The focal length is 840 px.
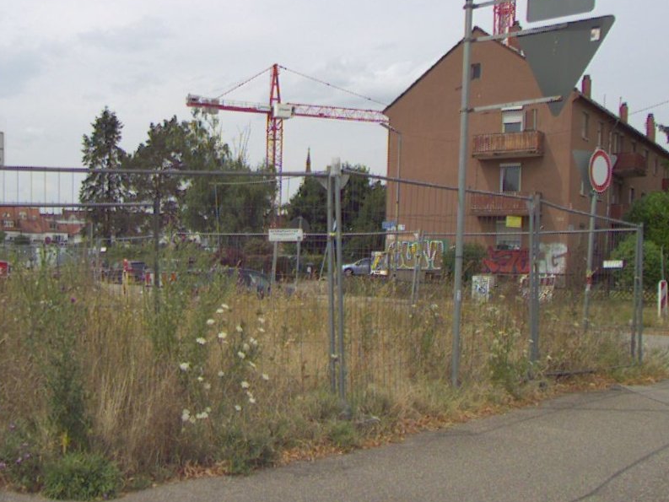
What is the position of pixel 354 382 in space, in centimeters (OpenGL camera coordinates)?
(15, -109, -737)

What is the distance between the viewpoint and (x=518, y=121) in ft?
162

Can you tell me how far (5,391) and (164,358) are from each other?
1251mm

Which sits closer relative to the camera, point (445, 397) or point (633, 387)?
point (445, 397)

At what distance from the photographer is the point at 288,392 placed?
254 inches

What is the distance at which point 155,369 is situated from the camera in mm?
5910

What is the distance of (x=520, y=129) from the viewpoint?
142 feet

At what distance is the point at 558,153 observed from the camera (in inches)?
1717

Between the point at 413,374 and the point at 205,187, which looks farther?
the point at 205,187

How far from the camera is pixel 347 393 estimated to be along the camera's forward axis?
21.1 feet

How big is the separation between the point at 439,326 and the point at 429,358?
2.65ft

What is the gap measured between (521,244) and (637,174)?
14.8 m

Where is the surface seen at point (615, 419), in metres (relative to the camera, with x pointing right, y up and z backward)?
(2.34, -1.40, -7.83)

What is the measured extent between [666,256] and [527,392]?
114 ft

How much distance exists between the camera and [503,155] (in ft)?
147

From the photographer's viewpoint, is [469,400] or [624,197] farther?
[624,197]

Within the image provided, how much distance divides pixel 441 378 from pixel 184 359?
9.17 ft

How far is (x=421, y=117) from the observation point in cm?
4678

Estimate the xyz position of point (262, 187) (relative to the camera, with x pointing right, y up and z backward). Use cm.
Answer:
(-544, 452, -6260)

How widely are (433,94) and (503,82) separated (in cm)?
357

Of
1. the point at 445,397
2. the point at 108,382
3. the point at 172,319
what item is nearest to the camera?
the point at 108,382

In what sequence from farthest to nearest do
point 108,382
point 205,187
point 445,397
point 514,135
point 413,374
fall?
point 205,187 > point 514,135 > point 413,374 > point 445,397 > point 108,382

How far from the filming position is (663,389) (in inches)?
393
